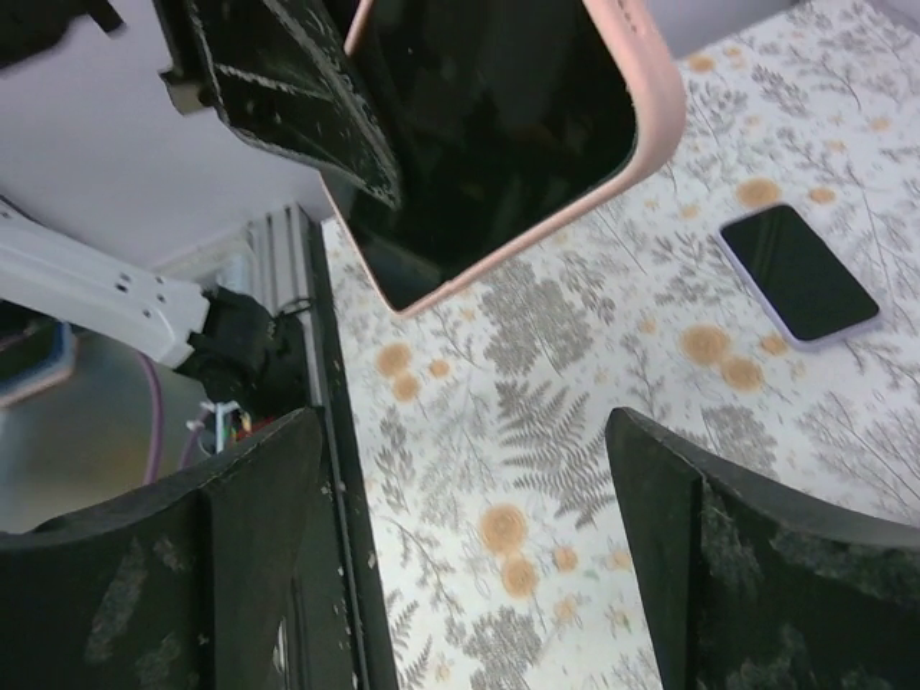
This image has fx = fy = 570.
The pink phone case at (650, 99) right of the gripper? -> Yes.
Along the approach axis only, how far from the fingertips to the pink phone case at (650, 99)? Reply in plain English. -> The pink phone case at (650, 99) lies ahead of the gripper tips, along the gripper axis, by 0.011 m.
